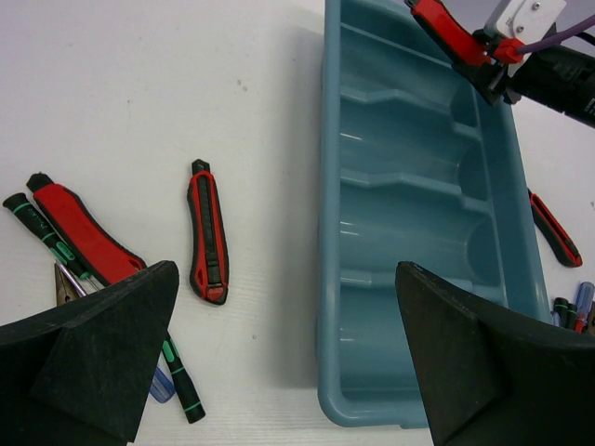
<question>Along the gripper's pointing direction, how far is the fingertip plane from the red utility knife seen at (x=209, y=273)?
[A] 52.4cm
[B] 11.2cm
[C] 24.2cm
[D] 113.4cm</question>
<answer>B</answer>
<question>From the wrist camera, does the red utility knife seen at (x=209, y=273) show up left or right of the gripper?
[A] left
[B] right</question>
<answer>A</answer>
